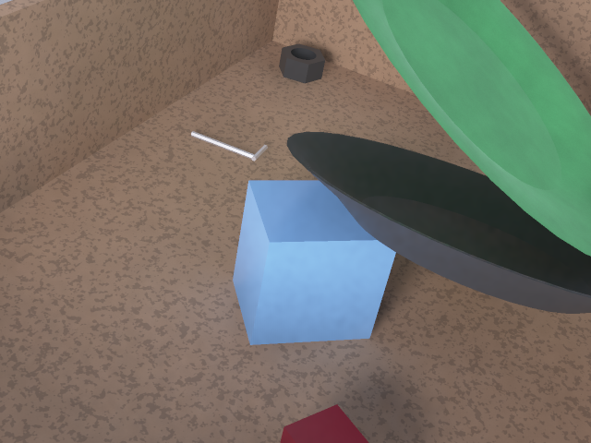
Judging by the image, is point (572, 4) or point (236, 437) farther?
point (572, 4)

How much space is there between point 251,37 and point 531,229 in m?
0.324

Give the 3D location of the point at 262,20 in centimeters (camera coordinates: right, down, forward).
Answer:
(-2.7, -16.6, 68.7)

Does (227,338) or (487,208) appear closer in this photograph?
(227,338)

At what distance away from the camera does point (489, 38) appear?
1.637 feet

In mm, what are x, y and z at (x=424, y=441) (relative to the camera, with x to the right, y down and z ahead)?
(60, 103, 391)

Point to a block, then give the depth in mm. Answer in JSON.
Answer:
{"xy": [306, 266], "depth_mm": 398}

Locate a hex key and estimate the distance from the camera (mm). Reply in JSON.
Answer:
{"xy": [230, 147], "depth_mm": 565}

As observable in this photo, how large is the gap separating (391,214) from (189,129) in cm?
23.0

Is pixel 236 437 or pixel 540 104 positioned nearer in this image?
pixel 236 437

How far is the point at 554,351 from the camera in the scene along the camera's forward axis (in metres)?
0.458

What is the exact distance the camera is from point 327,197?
420 mm

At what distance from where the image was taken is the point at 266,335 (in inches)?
16.58

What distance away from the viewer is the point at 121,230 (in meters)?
0.479

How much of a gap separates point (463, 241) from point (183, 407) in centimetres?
15.1

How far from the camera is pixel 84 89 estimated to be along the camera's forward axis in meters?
0.499

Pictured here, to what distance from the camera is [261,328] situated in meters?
0.417

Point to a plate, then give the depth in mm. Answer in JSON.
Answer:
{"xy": [476, 231], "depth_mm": 421}

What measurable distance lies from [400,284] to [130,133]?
0.702 ft

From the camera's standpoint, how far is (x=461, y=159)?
2.002ft
